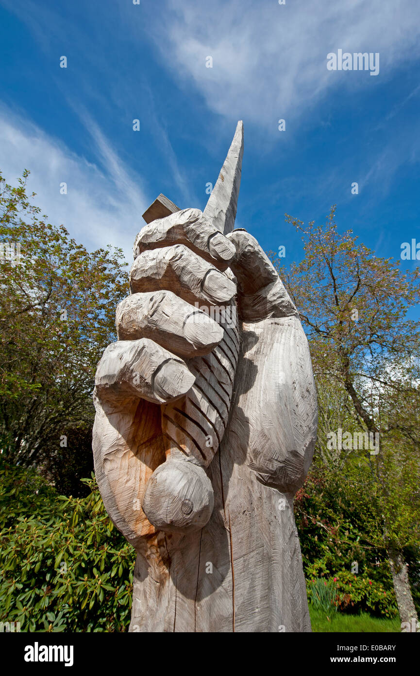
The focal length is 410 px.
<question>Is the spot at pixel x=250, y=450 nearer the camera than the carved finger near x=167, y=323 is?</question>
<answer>nope</answer>
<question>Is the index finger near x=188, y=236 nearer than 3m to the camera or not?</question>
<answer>yep</answer>
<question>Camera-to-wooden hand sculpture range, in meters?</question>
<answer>1.90</answer>
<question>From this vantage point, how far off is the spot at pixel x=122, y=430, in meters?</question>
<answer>1.92</answer>
